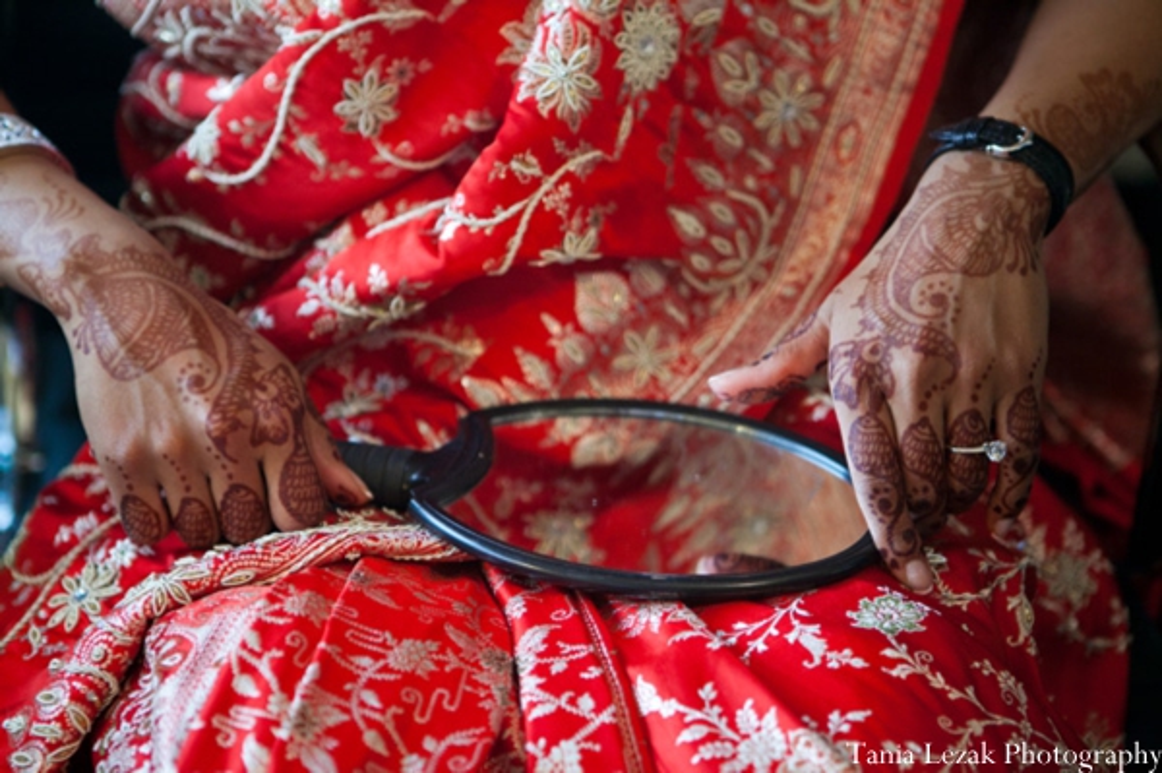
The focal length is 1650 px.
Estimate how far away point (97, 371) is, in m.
0.595
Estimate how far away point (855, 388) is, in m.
0.585
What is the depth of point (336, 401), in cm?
69.1
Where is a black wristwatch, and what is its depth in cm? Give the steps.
Position in the image: (1013, 150)
Endpoints: (946, 126), (1071, 186)
Apparent size = √((1071 - 946)² + (186 - 126)²) = 139 px
Real size ≈ 5.5 cm
Depth = focal length · real size / apparent size = 1650 · 5.5 / 139 = 65.3 cm
